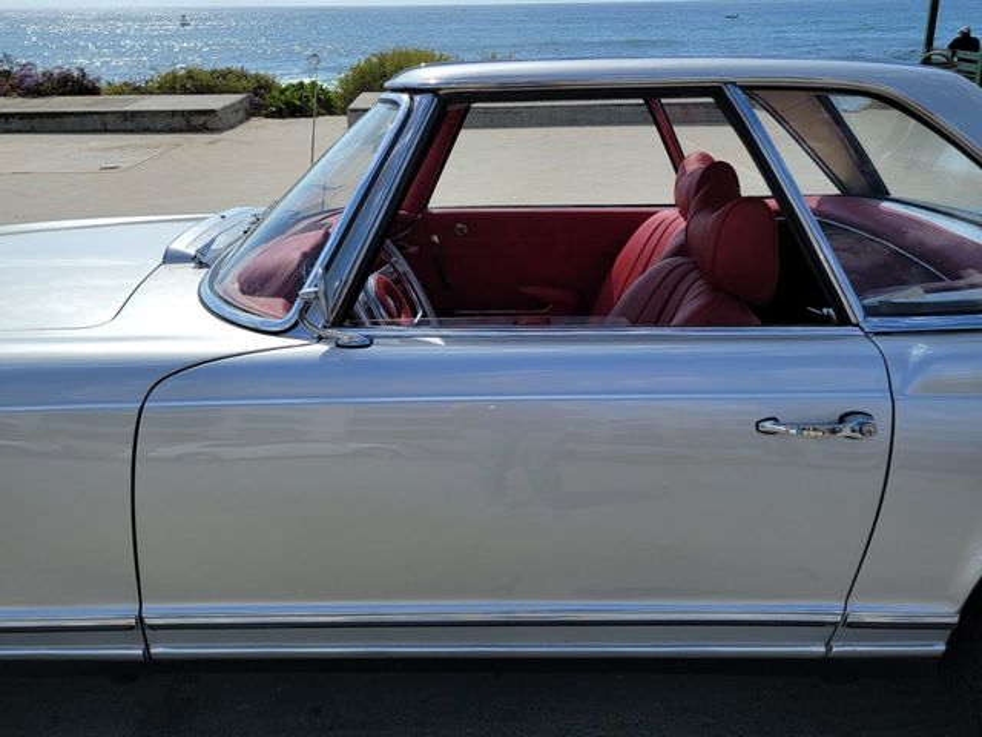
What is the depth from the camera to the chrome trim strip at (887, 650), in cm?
117.5
